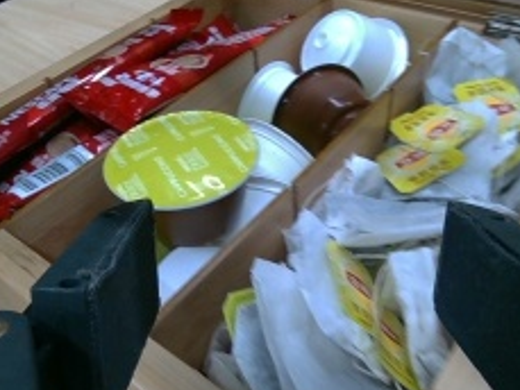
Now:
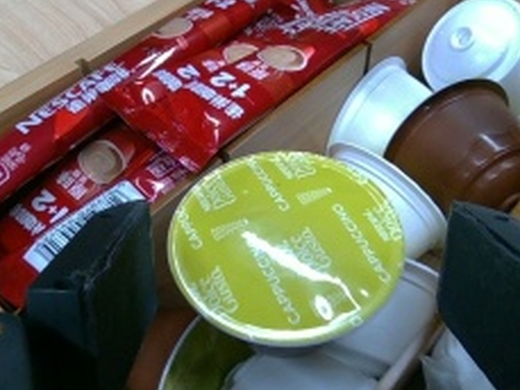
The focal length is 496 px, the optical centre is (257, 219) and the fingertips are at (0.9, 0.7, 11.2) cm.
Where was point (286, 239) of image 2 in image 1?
[181, 155]
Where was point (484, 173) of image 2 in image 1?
[335, 123]
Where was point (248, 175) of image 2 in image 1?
[159, 126]
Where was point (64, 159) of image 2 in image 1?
[36, 144]
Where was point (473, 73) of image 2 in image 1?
[329, 62]
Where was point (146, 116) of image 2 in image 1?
[91, 103]
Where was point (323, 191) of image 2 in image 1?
[208, 129]
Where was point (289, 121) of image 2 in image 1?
[197, 101]
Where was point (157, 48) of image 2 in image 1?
[101, 65]
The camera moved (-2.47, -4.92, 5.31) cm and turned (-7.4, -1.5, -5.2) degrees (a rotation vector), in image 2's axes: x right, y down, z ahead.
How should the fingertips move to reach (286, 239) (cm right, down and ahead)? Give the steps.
Match in image 1: (181, 155)
Lens distortion: small
Without the rotation = (181, 155) rotated by (7.4, 1.5, 5.2) degrees = (202, 83)
Parallax in y = 83 - 239 = -156 px
Pixels from centre = 83 - 219 = -136 px
Depth = (focal length × move down - pixels from centre × move ahead) / parallax = (496 × (-4.92) - (-136) × 5.31) / (-156) = (-2440.32 - (-722.16)) / (-156) = -1718.16 / (-156) = 11.0 cm
Right of the camera = (x - centre x) × depth / focal length = (286 - 257) × 11.0 / 496 = 0.6 cm
Down from the camera = (y - centre y) × depth / focal length = (239 - 219) × 11.0 / 496 = 0.4 cm
Offset = (right, down, depth) - fingertips = (0.6, 0.4, 11.0) - (0.9, 0.7, 11.2) = (-0.3, -0.3, -0.2) cm
Between the fingers? yes
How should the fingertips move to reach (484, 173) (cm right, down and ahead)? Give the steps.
Match in image 1: (335, 123)
Lens distortion: small
Without the rotation = (335, 123) rotated by (7.4, 1.5, 5.2) degrees = (363, 62)
Parallax in x = 363 - 484 = -121 px
Pixels from centre = 363 - 257 = 106 px
Depth = (focal length × move right - pixels from centre × move ahead) / parallax = (496 × (-2.47) - 106 × 5.31) / (-121) = (-1225.12 - 562.86) / (-121) = -1787.98 / (-121) = 14.8 cm
Right of the camera = (x - centre x) × depth / focal length = (484 - 257) × 14.8 / 496 = 6.8 cm
Down from the camera = (y - centre y) × depth / focal length = (173 - 219) × 14.8 / 496 = -1.4 cm
Offset = (right, down, depth) - fingertips = (6.8, -1.4, 14.8) - (0.9, 0.7, 11.2) = (5.9, -2.1, 3.6) cm
Between the fingers? no
